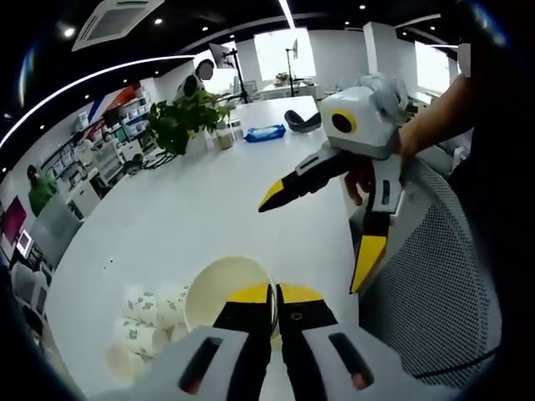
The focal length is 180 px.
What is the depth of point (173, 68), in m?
4.185
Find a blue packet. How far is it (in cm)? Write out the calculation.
Position in the image: (276, 131)
Endpoints: (244, 136), (285, 130)
Apparent size = √((285 - 244)² + (136 - 130)²) = 41 px
Actual size ≈ 17.3 cm
Distance = focal length · actual size / apparent size = 180 · 17.3 / 41 = 76.0 cm
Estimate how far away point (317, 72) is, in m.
4.042
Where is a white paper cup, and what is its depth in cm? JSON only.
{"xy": [231, 275], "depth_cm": 12.2}
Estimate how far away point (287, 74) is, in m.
3.353
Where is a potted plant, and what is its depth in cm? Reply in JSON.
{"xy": [175, 123], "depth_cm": 54.0}
